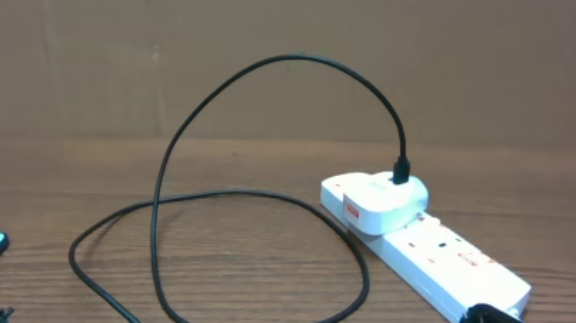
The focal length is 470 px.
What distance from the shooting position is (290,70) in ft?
1.957

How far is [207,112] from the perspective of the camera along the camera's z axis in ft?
2.035

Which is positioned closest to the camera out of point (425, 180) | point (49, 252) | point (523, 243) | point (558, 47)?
point (49, 252)

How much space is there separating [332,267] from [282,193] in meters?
0.126

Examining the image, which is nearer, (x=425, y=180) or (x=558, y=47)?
(x=425, y=180)

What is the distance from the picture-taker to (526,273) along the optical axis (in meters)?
0.402

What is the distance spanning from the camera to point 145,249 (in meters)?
0.408

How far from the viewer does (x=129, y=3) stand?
561 mm

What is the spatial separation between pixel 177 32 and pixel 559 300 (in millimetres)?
482

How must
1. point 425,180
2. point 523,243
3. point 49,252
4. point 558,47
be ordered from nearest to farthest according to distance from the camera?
point 49,252 → point 523,243 → point 425,180 → point 558,47

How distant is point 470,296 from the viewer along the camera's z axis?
1.106 feet

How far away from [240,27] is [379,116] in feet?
0.697

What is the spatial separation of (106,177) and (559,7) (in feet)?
1.835

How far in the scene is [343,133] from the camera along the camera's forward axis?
2.070 feet

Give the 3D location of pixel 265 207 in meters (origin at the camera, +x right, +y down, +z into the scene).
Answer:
(-0.025, 0.047, 0.477)

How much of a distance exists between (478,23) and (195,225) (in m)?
0.406

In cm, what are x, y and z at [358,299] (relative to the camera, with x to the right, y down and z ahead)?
(5.2, 10.4, 36.0)

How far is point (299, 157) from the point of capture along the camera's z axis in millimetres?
584

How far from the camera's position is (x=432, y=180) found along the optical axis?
0.540m

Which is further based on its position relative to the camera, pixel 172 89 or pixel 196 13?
pixel 172 89

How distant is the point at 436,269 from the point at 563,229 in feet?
0.580

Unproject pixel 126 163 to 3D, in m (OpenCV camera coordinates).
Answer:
(-0.199, 0.003, 0.555)
